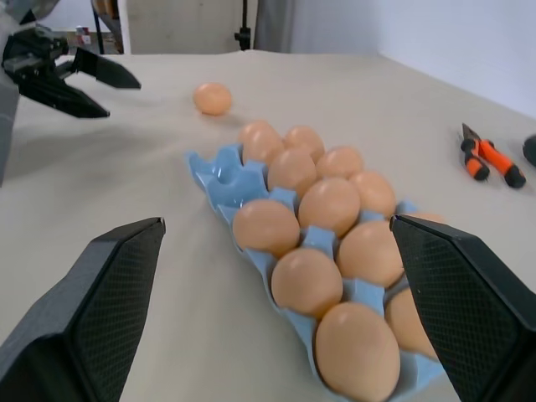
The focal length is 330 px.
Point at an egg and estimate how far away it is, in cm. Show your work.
Pixel: (356, 347)
Endpoints: (315, 352), (399, 352)
Size in the image = 399 - 315 = 84 px
Real size ≈ 4.1 cm
Depth = focal length * real size / size in the image = 330 * 4.1 / 84 = 16.1 cm
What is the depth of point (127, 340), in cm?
7.4
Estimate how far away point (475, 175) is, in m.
0.383
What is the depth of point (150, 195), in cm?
29.5
